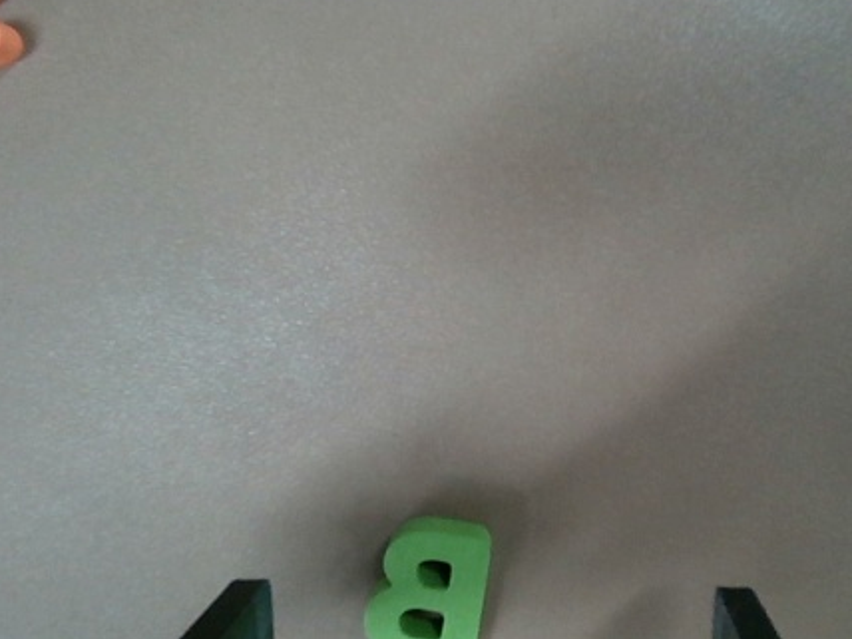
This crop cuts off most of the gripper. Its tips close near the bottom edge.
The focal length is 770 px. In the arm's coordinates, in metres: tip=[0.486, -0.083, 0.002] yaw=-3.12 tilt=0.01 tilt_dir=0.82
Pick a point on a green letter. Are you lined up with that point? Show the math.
Green letter: at (423, 622)
Going straight down, the gripper lands at: (495, 607)
Offset right in the picture ~ -0.016 m
Offset up in the picture ~ -0.002 m
Picture right, in the arm's axes = (cos(yaw), sin(yaw)) = (cos(-3.12), sin(-3.12)) = (-1.000, -0.022)
Picture up, in the arm's axes = (-sin(yaw), cos(yaw)) = (0.022, -1.000)
Move = offset right * picture right + offset up * picture up = -0.016 * (-1.000, -0.022) + (-0.002) * (0.022, -1.000) = (0.016, 0.002) m
New position = tip + move = (0.486, -0.083) + (0.016, 0.002) = (0.502, -0.081) m
Distance to move = sqrt(0.016**2 + 0.002**2) = 0.016 m
Lined up (within 0.02 m)? 0.016 < 0.02, so yes
